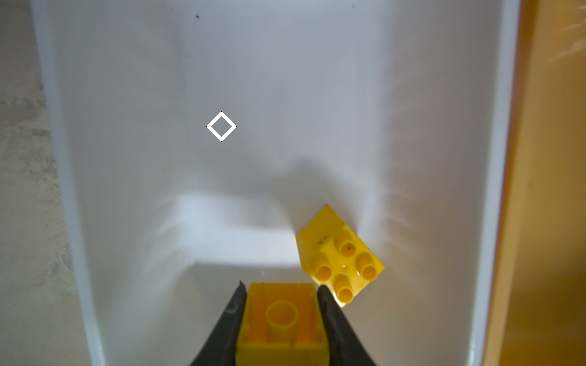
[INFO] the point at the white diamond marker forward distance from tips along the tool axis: 2.7 inches
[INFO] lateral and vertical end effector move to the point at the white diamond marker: Left: 1.6 inches, up: 2.2 inches
